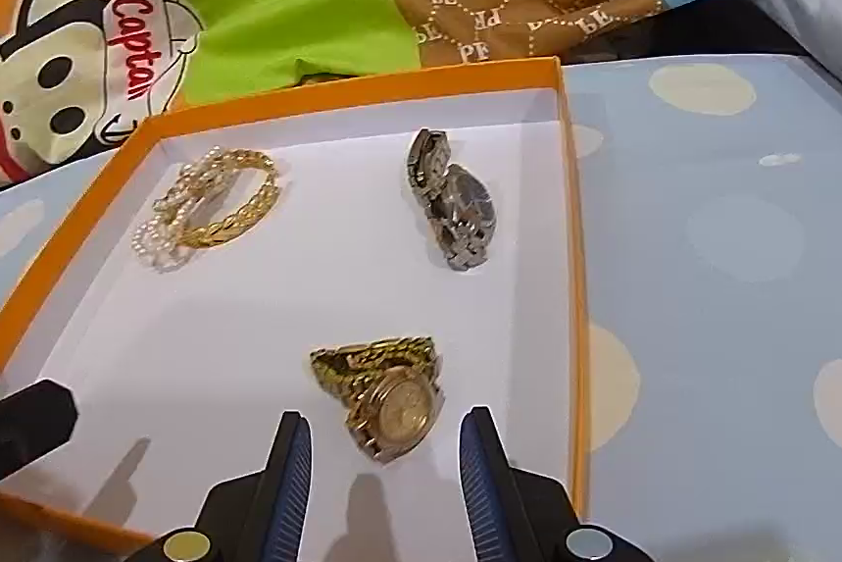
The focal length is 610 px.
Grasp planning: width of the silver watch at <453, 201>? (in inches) about 0.9 inches
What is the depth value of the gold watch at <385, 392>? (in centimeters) about 16.0 centimeters
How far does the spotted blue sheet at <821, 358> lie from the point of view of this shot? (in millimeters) about 140 millimeters
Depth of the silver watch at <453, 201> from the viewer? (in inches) about 8.0 inches
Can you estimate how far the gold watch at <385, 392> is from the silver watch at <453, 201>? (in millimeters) about 74 millimeters
